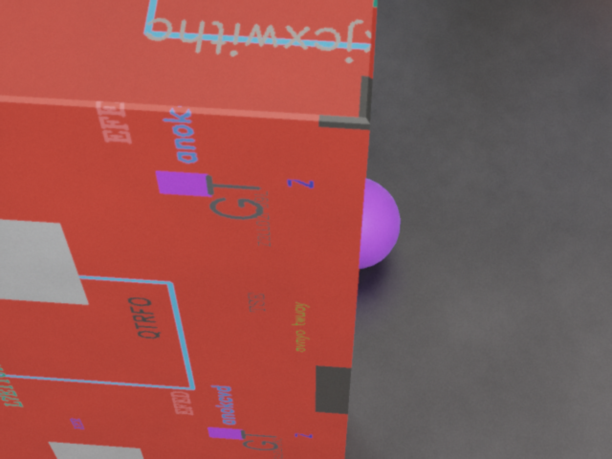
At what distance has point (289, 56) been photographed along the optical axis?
0.215 meters

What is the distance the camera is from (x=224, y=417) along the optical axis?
13.26 inches

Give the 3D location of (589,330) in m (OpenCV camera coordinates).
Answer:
(0.121, 0.043, 0.503)

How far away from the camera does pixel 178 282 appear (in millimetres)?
267

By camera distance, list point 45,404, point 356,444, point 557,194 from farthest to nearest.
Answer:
1. point 557,194
2. point 356,444
3. point 45,404

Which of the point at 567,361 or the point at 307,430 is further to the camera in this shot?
the point at 567,361

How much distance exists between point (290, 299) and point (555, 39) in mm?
356

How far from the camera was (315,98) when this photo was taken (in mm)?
211

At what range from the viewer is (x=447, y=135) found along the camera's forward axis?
1.820 feet

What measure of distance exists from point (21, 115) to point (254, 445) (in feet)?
0.551

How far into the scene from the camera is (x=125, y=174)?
0.229m

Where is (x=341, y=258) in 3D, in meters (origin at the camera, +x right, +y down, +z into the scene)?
(0.008, 0.006, 0.251)

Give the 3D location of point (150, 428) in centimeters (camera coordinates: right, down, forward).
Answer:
(-4.6, 5.9, 34.9)

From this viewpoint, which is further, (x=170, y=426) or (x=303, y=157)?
(x=170, y=426)

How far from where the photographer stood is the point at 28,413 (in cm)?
34.6

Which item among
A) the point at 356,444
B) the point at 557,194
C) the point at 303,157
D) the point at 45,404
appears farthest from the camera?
the point at 557,194

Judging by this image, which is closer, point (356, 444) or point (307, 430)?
point (307, 430)

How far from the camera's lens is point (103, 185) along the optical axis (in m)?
0.233

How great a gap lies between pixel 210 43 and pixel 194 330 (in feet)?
0.304

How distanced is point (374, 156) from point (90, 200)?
321mm

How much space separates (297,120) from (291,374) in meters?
0.113

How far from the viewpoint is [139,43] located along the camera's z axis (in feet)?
0.712

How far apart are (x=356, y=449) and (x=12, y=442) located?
0.514 feet
